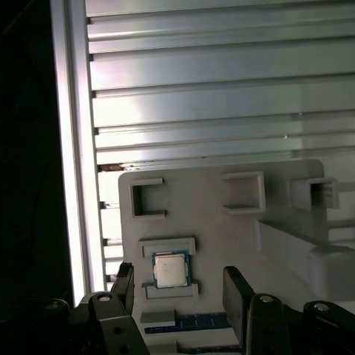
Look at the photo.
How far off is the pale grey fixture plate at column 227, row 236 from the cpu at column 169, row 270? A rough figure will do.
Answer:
3 inches
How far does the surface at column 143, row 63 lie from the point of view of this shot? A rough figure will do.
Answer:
12 inches
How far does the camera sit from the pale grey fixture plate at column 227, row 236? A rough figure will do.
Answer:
12 inches
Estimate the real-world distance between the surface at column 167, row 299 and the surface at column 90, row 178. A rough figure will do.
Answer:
6 inches
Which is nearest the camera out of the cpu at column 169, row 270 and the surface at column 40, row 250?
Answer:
The cpu at column 169, row 270
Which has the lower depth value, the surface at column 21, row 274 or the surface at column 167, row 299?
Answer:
The surface at column 167, row 299
